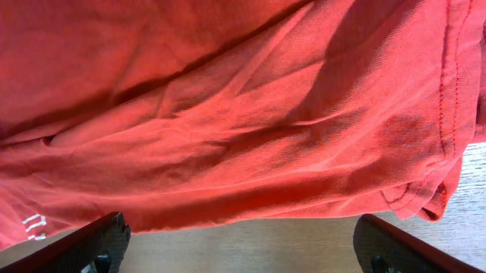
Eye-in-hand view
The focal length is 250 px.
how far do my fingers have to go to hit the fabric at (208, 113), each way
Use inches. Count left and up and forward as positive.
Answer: 0.9, 0.5, 3.6
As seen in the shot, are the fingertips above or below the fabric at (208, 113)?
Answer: below
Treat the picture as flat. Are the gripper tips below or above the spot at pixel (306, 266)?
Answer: above
